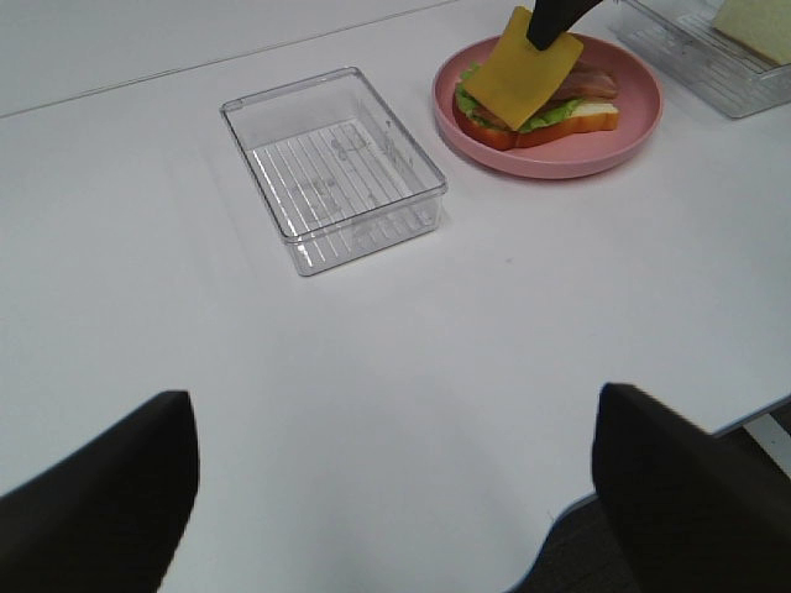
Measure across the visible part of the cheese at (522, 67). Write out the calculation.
Real size ≈ 6.2 cm
Edge pixels: (494, 48), (554, 90)
Size in the image = √((554 - 494)² + (90 - 48)²) = 73 px
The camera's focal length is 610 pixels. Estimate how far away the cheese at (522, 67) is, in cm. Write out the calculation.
Depth = focal length · real size / size in the image = 610 · 6.2 / 73 = 51.8 cm
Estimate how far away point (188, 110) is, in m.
0.62
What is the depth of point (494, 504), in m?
0.35
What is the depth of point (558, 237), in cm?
48.9
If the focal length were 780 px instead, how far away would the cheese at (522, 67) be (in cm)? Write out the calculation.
Depth = focal length · real size / size in the image = 780 · 6.2 / 73 = 66.2 cm
